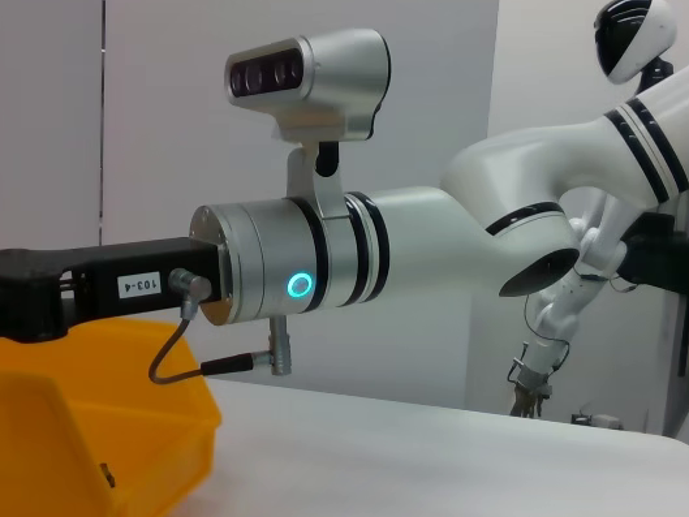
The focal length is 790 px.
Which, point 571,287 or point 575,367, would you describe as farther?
point 575,367

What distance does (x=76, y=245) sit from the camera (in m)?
0.853

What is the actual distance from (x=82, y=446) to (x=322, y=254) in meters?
0.158

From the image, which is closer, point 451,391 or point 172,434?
point 172,434

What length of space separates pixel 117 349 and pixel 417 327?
0.380 metres

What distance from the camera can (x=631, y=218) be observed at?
1855 millimetres

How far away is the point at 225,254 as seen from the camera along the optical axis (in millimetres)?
416

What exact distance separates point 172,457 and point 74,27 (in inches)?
20.76

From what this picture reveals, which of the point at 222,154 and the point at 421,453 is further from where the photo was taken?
the point at 222,154

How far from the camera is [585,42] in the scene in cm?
233.3

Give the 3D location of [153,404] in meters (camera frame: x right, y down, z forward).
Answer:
(-0.127, 0.097, 0.527)

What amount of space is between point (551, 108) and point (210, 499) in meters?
2.028

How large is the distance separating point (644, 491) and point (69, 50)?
67.5cm

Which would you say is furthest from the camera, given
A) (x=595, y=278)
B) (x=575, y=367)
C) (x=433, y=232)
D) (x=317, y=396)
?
(x=575, y=367)

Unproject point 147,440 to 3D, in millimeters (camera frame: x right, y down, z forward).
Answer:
(-130, 121, 524)

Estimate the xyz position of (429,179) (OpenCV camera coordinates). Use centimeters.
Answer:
(8.7, -8.2, 81.5)

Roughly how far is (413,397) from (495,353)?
1669 mm

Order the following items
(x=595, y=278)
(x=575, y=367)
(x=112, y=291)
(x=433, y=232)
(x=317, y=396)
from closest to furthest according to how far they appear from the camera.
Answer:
(x=112, y=291), (x=433, y=232), (x=317, y=396), (x=595, y=278), (x=575, y=367)

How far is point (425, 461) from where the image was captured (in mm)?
638

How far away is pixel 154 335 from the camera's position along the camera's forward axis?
1.721 ft

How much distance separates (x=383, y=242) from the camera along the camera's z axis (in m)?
0.457

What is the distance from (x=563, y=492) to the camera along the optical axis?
1.952 feet

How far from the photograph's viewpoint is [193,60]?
0.826 metres
